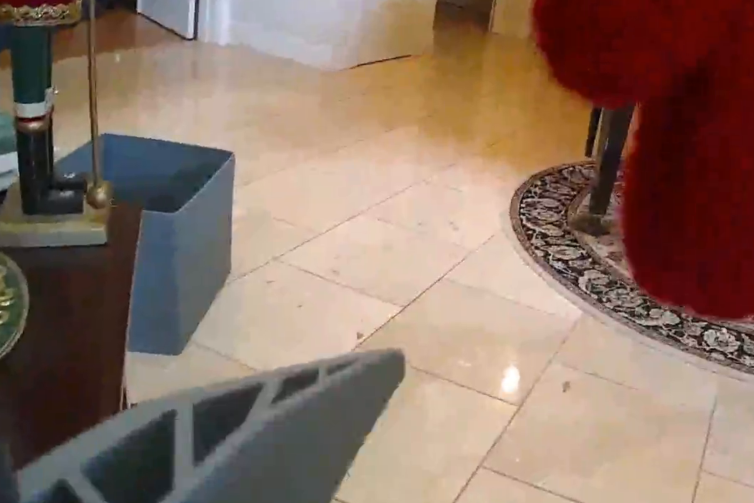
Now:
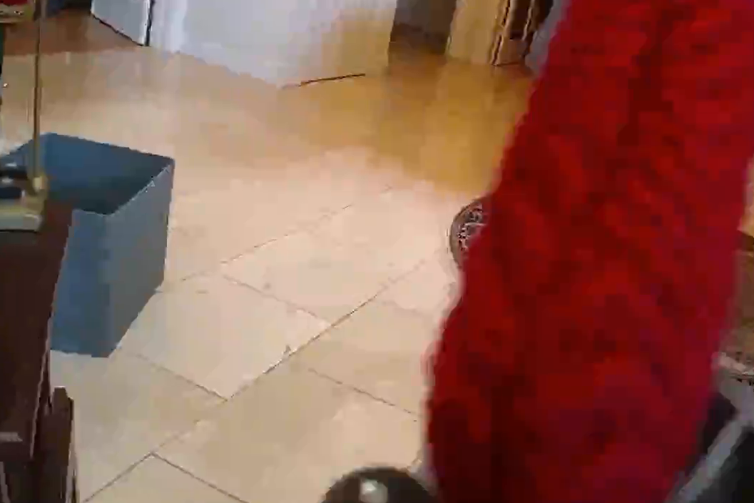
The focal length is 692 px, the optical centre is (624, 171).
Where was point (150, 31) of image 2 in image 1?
[198, 25]
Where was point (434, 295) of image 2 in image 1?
[503, 270]
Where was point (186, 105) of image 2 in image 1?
[239, 95]
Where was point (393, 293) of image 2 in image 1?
[461, 272]
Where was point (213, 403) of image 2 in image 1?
hidden
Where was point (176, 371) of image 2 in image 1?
[250, 363]
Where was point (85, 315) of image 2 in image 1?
[155, 314]
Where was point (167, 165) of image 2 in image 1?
[227, 158]
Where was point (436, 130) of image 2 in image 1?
[488, 105]
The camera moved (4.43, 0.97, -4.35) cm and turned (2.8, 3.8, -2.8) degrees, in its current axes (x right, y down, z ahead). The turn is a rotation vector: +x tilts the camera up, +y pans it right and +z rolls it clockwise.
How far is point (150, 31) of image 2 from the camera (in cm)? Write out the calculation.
Same point in image 1: (198, 25)
Lens distortion: too large to triangulate
Depth by eye ≈ 343.4 cm
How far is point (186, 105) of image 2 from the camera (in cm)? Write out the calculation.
Same point in image 1: (239, 95)
Lens distortion: too large to triangulate
Depth by eye ≈ 282.6 cm
